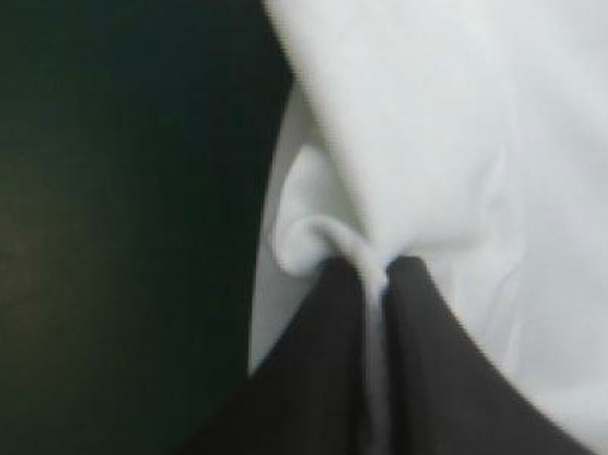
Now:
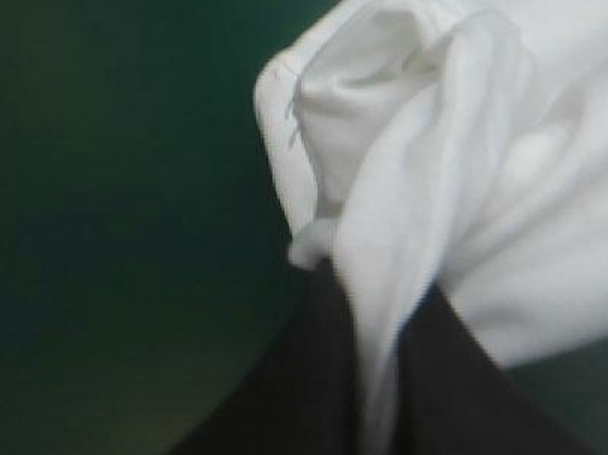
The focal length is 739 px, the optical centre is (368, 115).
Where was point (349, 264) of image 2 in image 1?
moved
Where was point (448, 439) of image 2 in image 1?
on the gripper
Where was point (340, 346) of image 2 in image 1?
on the gripper
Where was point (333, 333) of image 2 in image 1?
on the gripper
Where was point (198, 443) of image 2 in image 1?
on the gripper
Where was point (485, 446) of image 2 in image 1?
on the gripper
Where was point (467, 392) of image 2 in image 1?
on the gripper
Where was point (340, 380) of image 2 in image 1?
on the gripper
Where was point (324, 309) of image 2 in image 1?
on the gripper
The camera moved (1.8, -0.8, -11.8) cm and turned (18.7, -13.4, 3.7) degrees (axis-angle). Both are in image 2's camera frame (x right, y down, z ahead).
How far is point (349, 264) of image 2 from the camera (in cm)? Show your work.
In image 1: it moved, so can't triangulate
Estimated depth ≈ 11.1 cm
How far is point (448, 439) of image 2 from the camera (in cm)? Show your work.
In image 1: it moves with the camera, so can't triangulate
Estimated depth ≈ 6.9 cm
